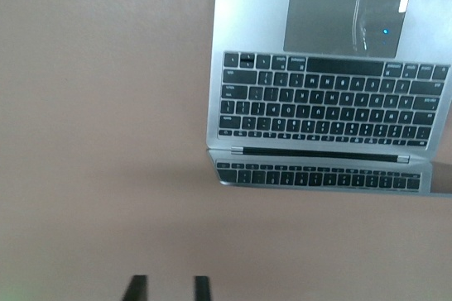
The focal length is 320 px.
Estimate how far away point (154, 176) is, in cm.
42.8
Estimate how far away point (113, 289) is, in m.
0.481
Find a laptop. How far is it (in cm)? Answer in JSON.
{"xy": [331, 85], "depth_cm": 38.9}
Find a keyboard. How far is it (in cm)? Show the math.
Position in the image: (278, 96)
Edges: (331, 141), (335, 60)
Span in the image = √((335 − 331)² + (141 − 60)²) = 81 px
Physical span ≈ 10.0 cm
Depth = focal length × physical span ÷ span in the image = 320 × 10.0 ÷ 81 = 39.5 cm
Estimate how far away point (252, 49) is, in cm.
37.6
